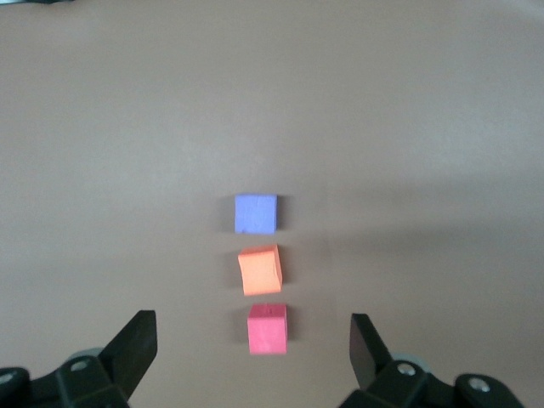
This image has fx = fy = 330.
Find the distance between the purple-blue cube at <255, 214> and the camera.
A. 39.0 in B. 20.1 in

B

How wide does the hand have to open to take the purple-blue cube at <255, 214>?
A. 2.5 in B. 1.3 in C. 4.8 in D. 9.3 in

A

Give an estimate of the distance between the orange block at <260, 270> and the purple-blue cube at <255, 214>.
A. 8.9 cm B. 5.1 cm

A

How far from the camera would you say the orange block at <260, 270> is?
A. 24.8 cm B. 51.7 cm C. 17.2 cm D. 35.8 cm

B

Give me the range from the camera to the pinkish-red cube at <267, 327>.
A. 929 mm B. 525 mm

B

